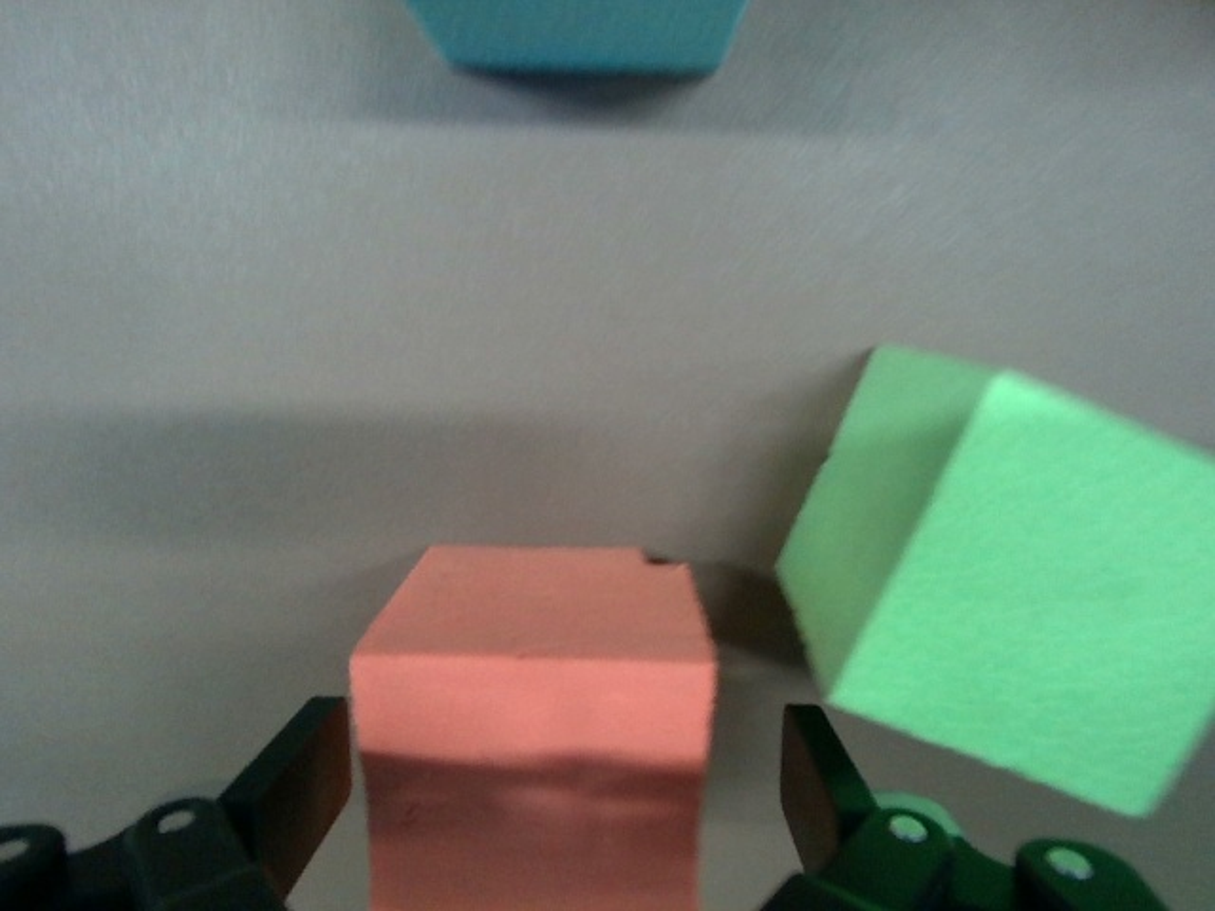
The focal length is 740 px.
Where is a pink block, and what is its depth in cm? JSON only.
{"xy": [534, 684], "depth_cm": 11.9}
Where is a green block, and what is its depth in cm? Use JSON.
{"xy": [997, 560], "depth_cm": 10.9}
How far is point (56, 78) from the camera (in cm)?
15.8
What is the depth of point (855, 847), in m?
0.101
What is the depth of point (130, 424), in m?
0.174
